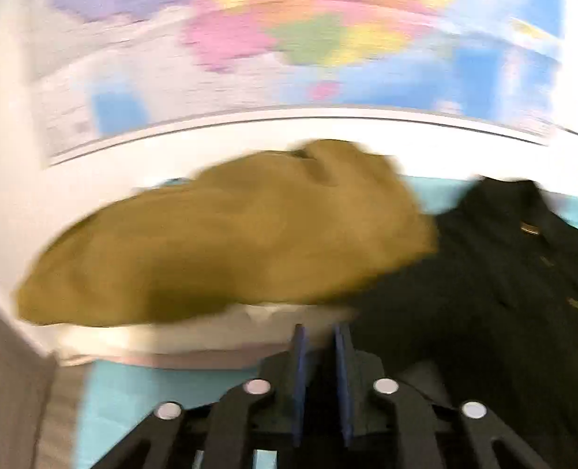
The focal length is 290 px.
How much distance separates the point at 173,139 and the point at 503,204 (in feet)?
1.685

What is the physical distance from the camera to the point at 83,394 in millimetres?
225

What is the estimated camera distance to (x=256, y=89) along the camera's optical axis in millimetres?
355

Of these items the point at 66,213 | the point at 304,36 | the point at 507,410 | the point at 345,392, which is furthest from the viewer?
the point at 66,213

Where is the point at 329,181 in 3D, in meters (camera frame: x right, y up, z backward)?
(0.039, 0.052, -0.278)

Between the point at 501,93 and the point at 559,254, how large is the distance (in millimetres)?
267

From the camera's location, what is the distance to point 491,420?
0.155 ft

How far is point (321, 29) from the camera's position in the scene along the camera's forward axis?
29.9 cm

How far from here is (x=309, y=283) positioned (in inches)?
9.18

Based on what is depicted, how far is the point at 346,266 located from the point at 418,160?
10.67 inches

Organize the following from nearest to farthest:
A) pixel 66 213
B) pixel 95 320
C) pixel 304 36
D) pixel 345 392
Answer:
pixel 345 392 → pixel 95 320 → pixel 304 36 → pixel 66 213

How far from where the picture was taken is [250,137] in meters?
0.399

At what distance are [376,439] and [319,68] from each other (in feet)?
1.273

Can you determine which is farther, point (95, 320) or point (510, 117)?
point (510, 117)

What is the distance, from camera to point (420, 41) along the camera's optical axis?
0.969ft

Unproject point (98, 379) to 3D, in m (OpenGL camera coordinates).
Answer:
(-0.218, -0.155, -0.241)

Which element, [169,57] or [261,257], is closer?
[261,257]

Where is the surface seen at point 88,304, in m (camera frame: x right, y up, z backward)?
(-0.198, -0.063, -0.226)

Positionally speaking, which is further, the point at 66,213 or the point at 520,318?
the point at 66,213

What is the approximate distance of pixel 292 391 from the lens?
0.239ft

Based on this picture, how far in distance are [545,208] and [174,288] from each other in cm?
53.2

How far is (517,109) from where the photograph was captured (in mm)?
331

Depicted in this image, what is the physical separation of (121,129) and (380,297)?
43.9 cm
